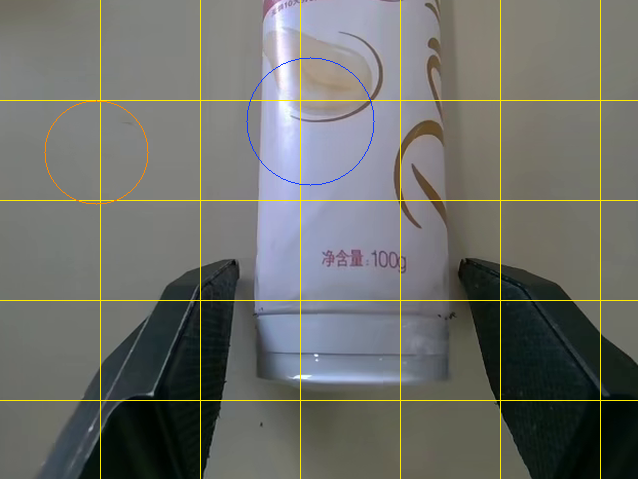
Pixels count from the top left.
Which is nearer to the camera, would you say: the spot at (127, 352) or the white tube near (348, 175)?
the spot at (127, 352)
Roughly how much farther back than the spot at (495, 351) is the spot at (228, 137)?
3.3 cm
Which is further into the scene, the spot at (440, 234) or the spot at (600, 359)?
the spot at (440, 234)
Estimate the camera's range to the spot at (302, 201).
8.5 cm
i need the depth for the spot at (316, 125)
8.8 cm
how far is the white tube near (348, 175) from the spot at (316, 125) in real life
1.3 cm
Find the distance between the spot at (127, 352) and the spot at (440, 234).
6.4 cm
